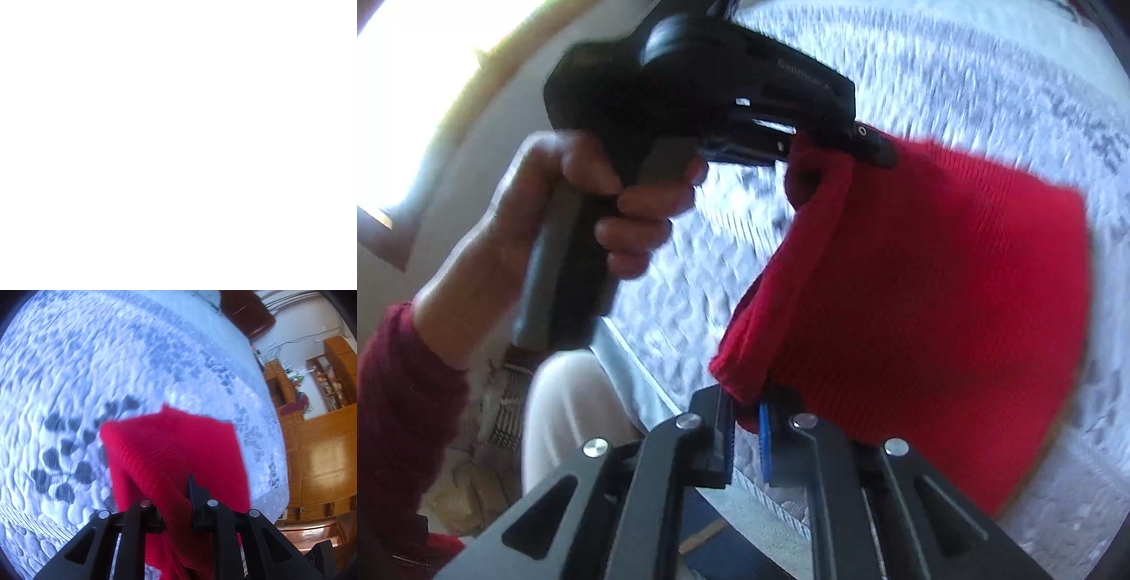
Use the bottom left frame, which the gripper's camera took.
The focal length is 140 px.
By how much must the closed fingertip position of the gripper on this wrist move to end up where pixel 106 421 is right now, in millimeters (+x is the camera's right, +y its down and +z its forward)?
(-83, -59, 14)

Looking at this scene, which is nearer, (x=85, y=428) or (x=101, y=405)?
(x=85, y=428)

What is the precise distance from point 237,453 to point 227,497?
11.1 centimetres

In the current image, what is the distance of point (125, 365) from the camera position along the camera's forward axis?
18.2 cm

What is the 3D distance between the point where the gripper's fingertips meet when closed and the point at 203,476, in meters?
0.064

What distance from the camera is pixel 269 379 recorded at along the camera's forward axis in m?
1.727

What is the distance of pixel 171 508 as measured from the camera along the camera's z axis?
7.6cm

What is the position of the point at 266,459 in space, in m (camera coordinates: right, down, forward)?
(0.348, 0.070, 0.456)

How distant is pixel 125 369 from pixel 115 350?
0.047 m

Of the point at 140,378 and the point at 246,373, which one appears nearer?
the point at 140,378

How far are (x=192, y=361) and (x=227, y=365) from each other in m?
0.250

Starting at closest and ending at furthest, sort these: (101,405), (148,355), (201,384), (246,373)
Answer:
(101,405) → (148,355) → (201,384) → (246,373)

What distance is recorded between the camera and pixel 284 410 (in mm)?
1506

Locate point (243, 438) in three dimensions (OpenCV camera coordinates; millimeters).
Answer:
(195, -10, 379)

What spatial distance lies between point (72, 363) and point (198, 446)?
22.0cm

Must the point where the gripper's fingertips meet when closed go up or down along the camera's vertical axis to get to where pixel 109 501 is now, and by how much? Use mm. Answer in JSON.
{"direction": "down", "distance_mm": 28}

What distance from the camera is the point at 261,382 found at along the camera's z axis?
0.793m

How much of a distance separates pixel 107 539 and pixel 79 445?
104 mm

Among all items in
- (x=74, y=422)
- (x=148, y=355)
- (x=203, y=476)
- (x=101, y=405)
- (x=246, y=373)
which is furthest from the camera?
(x=246, y=373)

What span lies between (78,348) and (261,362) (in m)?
2.139

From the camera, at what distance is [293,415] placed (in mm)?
1389

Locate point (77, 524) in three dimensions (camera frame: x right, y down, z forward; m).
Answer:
(-0.099, 0.081, 0.088)

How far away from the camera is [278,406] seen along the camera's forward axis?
1586 millimetres

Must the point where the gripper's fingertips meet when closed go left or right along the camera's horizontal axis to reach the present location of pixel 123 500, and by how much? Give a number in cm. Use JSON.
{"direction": "left", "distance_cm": 5.1}

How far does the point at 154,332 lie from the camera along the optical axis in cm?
25.4

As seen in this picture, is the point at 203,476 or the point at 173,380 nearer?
the point at 203,476

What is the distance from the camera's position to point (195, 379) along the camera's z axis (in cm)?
30.5
